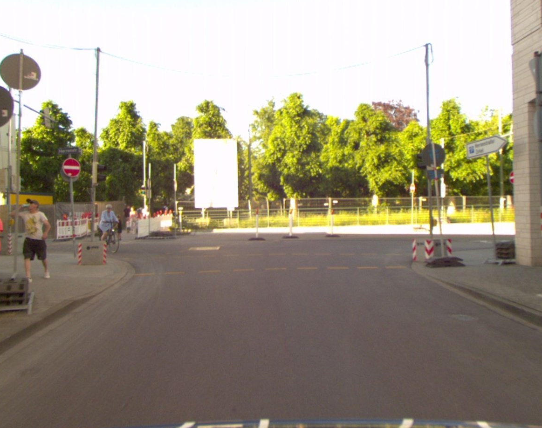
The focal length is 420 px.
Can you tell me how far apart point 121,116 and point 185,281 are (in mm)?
29017

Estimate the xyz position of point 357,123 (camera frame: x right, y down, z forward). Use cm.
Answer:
(728, -763, 3565)

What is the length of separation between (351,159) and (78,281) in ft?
120

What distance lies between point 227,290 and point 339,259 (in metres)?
5.17

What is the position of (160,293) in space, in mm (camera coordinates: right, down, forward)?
(-2197, 1572, 8438)

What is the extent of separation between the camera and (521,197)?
9.69 metres

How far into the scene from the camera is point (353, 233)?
2753cm

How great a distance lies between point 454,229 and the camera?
28.9 metres

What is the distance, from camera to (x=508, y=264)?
9.89 metres

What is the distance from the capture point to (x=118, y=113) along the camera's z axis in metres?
35.5

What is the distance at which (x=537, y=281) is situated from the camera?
8504mm

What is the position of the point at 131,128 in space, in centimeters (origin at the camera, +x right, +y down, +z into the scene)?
(-1126, -685, 3390)

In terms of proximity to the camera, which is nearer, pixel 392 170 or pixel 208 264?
pixel 208 264

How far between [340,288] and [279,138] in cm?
2726

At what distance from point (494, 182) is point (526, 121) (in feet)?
128

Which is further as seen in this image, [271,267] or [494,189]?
[494,189]

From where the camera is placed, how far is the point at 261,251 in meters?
15.0

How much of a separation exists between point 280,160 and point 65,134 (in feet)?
59.5

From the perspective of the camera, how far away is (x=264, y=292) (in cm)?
804

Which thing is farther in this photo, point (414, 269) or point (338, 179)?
point (338, 179)

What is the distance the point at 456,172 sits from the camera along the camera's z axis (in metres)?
35.3

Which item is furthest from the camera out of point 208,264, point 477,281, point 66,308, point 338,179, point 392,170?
point 338,179

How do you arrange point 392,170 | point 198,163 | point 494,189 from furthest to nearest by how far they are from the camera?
point 494,189, point 392,170, point 198,163
